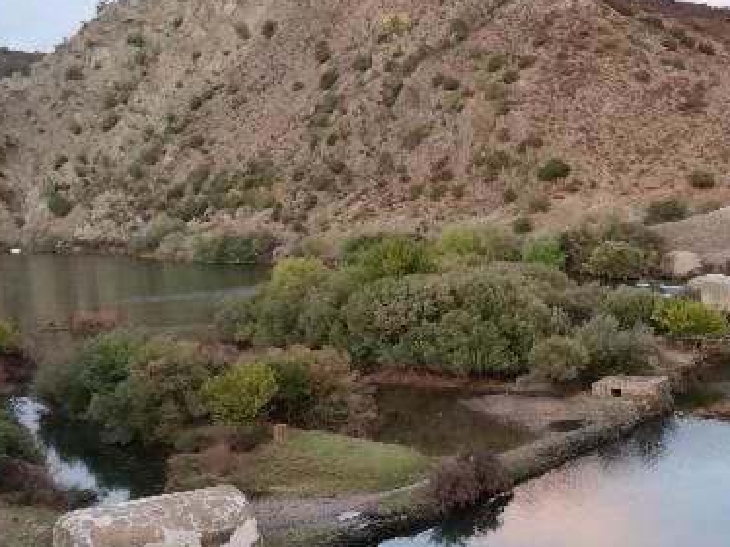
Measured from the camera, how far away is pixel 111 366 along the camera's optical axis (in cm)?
5497

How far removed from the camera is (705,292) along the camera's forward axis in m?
71.7

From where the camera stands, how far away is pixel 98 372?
5514 cm

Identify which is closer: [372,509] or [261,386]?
[372,509]

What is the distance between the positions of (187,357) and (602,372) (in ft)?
60.9

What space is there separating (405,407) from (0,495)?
1915 cm

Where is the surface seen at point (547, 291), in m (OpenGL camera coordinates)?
(9.40, -0.90, -64.05)

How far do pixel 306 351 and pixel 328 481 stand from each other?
1231 cm

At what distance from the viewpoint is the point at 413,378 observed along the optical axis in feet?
198

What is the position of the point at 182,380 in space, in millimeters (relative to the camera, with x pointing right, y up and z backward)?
(-7226, -4340, -51636)

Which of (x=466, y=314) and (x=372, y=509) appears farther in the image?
(x=466, y=314)

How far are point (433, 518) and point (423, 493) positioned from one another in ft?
4.08

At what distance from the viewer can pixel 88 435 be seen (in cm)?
5533

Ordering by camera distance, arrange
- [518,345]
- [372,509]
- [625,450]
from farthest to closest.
1. [518,345]
2. [625,450]
3. [372,509]

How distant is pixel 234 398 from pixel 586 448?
13.7 m

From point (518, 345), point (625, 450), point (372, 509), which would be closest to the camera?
point (372, 509)

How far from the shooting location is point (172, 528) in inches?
1267

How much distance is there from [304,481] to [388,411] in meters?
11.8

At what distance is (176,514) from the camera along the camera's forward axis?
107 ft

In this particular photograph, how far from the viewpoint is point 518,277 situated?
62.9m

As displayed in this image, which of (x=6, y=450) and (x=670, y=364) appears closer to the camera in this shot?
(x=6, y=450)

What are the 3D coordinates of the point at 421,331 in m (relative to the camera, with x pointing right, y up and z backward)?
(2.72, -2.81, -60.18)

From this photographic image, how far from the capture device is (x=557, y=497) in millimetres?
42225
